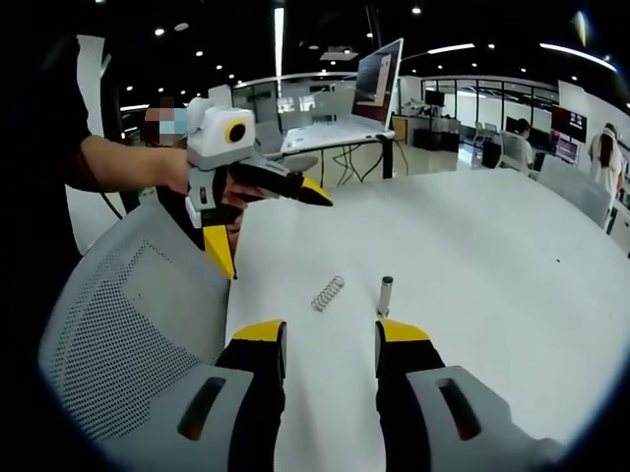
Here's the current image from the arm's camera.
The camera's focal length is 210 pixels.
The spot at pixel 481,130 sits 365.1 centimetres from the camera.
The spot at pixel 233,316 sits 23.7 centimetres from the camera.
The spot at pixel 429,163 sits 336.2 centimetres from the camera.
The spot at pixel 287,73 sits 426.8 centimetres from the camera.
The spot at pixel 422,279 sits 26.0 centimetres from the camera.
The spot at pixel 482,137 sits 365.2 centimetres from the camera.
